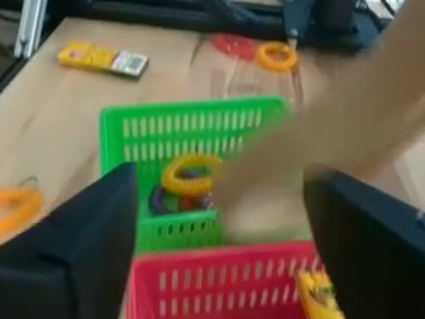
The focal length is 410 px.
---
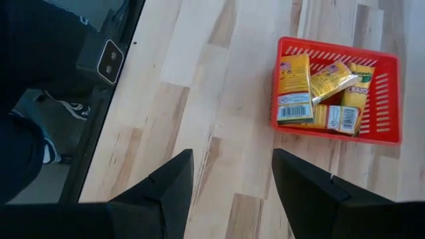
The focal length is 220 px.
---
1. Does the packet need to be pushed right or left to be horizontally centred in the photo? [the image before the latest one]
right
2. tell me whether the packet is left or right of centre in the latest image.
right
